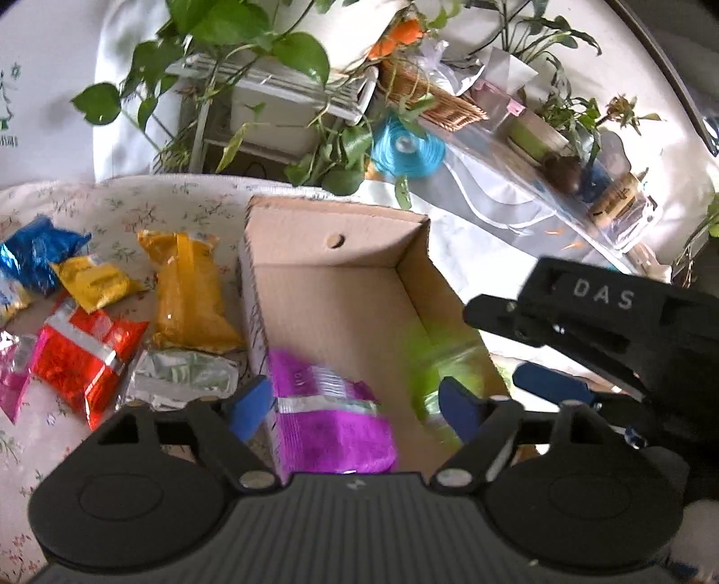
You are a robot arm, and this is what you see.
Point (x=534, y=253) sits 55.7 centimeters from the camera.
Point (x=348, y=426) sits 19.7 centimeters from the camera.
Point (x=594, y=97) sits 55.5 centimeters from the camera.
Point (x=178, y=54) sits 22.4 centimeters from the camera.
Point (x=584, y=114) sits 51.8 centimeters from the camera.
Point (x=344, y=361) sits 28.7 centimeters from the camera.
